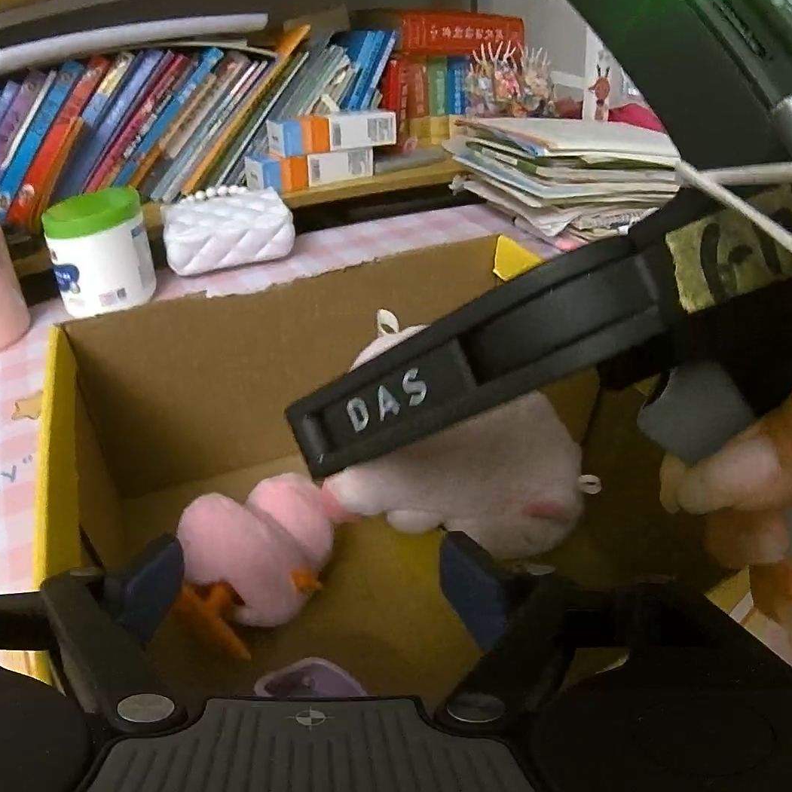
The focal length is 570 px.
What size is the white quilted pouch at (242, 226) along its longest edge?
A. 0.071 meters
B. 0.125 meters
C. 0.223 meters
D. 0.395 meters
B
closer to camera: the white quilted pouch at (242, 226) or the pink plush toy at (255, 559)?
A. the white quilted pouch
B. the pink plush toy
B
